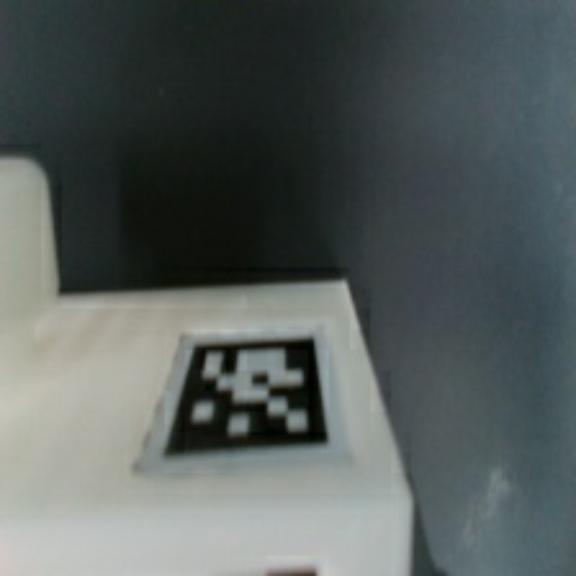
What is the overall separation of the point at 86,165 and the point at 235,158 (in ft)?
0.095

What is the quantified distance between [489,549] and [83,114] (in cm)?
10.3

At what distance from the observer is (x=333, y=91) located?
0.255 ft

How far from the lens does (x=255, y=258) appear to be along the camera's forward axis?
83 millimetres

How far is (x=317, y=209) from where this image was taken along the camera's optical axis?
0.267 ft

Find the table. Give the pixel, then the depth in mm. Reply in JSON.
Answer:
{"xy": [464, 258], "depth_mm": 84}

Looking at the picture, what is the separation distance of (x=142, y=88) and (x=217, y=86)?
1.4cm

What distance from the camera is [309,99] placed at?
0.078 meters

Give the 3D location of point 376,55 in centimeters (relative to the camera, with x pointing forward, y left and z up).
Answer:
(7.7, -1.6, 2.4)

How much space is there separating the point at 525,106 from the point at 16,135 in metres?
0.098

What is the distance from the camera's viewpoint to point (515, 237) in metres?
0.083

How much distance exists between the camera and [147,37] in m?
0.076

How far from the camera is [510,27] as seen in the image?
0.076 m

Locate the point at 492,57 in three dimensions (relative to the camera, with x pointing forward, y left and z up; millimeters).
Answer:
(77, -38, 24)

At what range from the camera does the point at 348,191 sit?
3.19 inches
